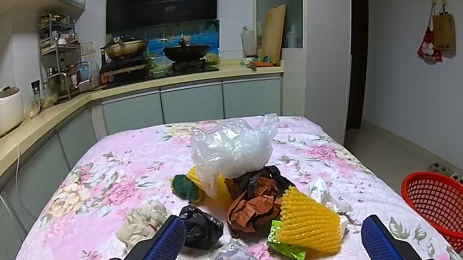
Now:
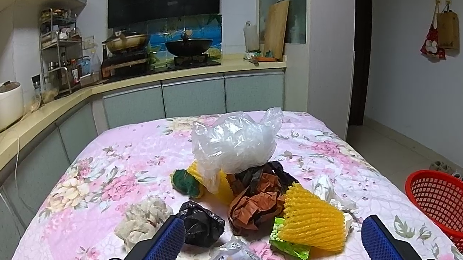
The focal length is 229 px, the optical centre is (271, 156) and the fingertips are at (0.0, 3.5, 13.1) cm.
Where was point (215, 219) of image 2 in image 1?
[214, 222]
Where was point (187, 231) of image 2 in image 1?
[187, 233]
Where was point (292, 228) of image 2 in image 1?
[289, 230]
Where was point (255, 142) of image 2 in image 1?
[251, 147]
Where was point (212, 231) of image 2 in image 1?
[211, 234]
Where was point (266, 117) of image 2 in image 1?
[262, 123]
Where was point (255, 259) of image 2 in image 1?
out of view
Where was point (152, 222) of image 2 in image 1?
[153, 226]
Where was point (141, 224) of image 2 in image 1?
[142, 228]
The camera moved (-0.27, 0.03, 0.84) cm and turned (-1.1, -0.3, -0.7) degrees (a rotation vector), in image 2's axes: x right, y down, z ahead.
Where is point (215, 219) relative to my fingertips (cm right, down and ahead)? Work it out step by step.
In image 1: (214, 222)
Lens distortion: small
Without the rotation = (214, 222) rotated by (1.1, 0.3, 0.7) degrees = (215, 216)
Parallax in y = 216 - 219 = -3 px, too small to triangulate
Depth by eye ~ 23.4 cm
Right of the camera ~ -6.0 cm
Down from the camera ~ 6.8 cm
From the fingertips = (right, down, depth) - fingertips = (-6.0, 6.8, 23.4) - (0.0, 3.5, 13.1) = (-6.0, 3.3, 10.3) cm
Would closing now pinch that exact spot? no
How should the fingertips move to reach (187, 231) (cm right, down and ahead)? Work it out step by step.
In image 1: (187, 233)
Lens distortion: too large to triangulate
Depth by eye ~ 21.6 cm
Right of the camera ~ -8.7 cm
Down from the camera ~ 7.8 cm
From the fingertips = (right, down, depth) - fingertips = (-8.7, 7.8, 21.6) - (0.0, 3.5, 13.1) = (-8.7, 4.3, 8.5) cm
Would closing now pinch that exact spot? no
